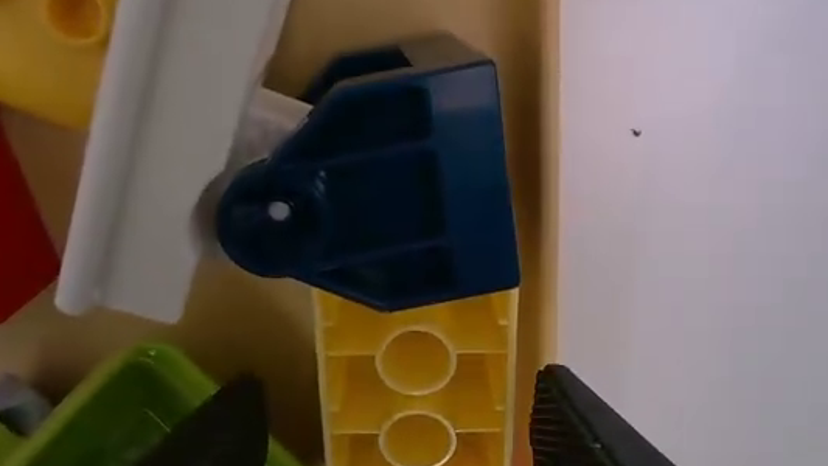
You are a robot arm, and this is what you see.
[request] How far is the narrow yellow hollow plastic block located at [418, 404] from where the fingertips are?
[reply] 0.009 metres in a straight line.
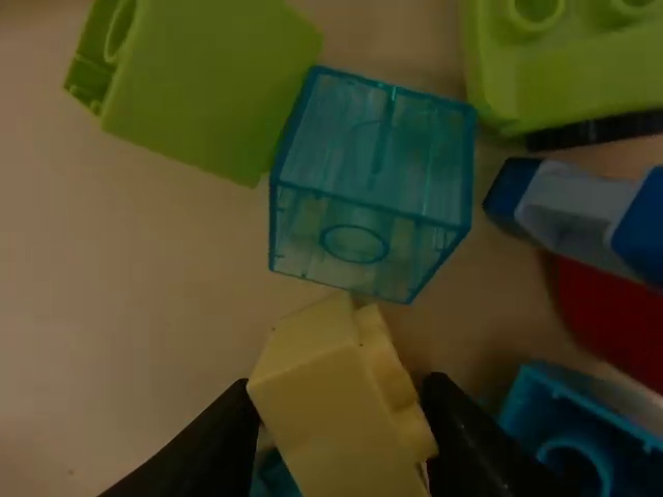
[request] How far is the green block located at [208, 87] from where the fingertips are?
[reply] 0.071 metres in a straight line.
